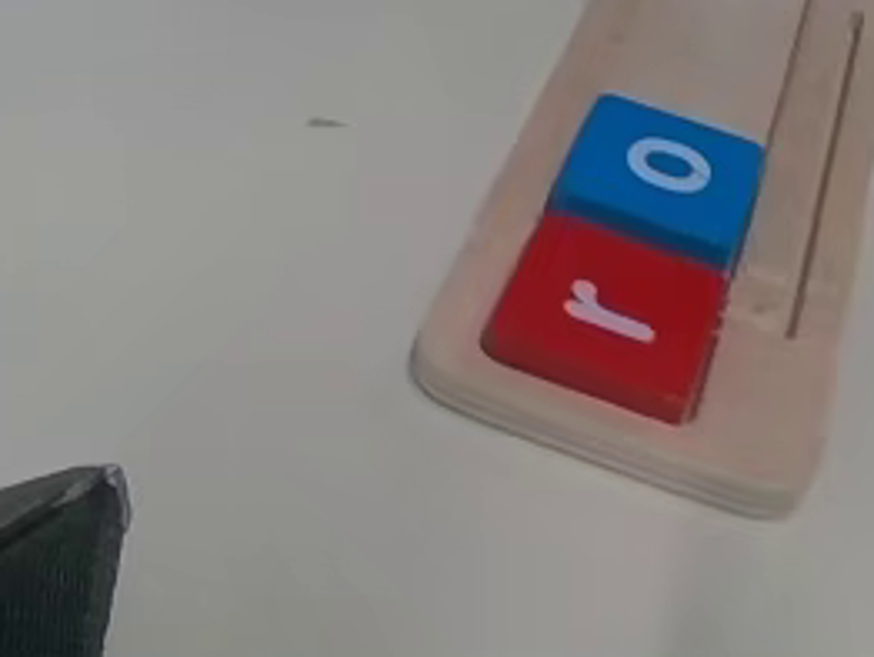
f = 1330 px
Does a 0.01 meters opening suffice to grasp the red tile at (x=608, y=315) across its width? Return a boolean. False
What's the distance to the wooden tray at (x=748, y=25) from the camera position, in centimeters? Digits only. 27.9
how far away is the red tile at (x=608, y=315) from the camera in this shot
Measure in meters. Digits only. 0.204
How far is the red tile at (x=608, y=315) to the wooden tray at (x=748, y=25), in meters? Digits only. 0.107
